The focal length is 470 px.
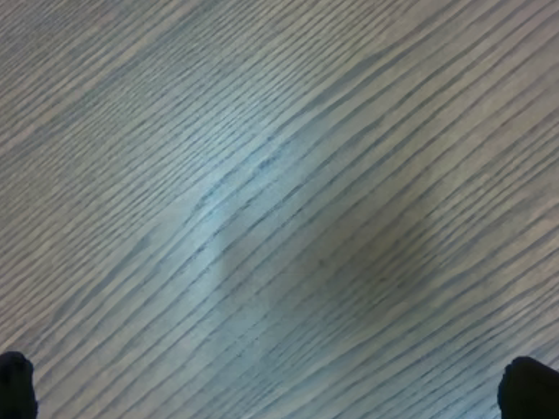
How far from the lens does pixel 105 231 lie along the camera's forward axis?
0.274 metres

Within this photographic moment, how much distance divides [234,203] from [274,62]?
0.275 ft

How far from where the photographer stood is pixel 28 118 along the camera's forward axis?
0.275 m

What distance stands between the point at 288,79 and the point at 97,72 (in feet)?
0.368

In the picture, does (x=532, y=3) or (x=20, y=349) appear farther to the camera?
(x=20, y=349)

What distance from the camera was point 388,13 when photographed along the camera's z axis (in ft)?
0.861

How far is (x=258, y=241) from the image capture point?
0.269m

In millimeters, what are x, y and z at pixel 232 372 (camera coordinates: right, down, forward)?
(-27, 95, 272)

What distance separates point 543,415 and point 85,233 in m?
0.252

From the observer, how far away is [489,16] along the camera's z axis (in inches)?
10.22

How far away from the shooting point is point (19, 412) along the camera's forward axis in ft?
0.289

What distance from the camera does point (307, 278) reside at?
0.268 meters

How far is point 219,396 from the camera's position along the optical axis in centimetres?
27.2

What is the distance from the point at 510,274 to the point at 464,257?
0.090 feet

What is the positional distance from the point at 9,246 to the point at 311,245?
0.591 feet

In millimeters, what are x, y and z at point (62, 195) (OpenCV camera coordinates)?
(-128, -8, 275)

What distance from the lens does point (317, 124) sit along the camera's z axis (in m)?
0.266

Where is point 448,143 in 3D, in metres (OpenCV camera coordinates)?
(0.095, -0.037, 0.262)

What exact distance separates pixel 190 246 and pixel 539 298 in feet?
0.655
